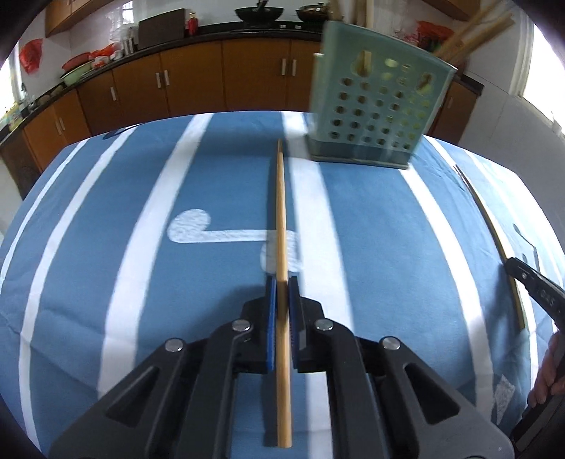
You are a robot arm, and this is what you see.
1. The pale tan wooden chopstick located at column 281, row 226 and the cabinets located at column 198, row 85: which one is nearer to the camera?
the pale tan wooden chopstick
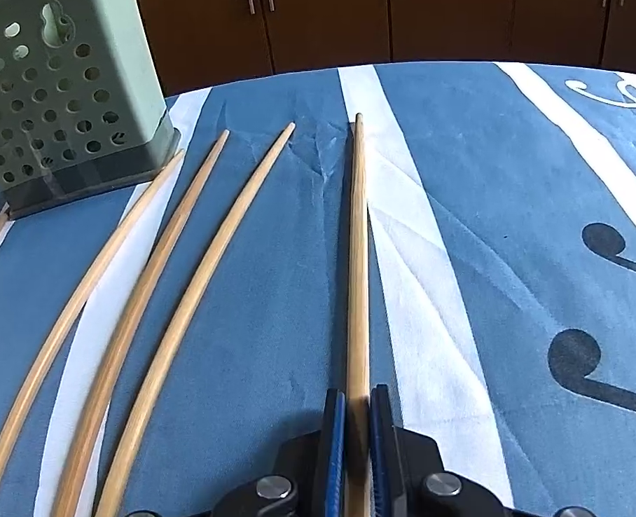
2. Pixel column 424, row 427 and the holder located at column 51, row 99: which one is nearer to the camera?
pixel column 424, row 427
